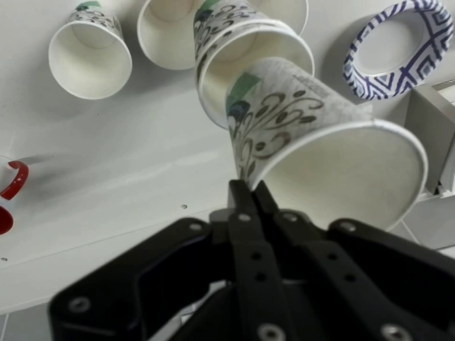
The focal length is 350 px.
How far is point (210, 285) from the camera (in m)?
0.13
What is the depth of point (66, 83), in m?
0.39
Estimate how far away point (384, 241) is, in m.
0.11
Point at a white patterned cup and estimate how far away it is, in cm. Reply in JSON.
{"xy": [338, 161], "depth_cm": 20.2}
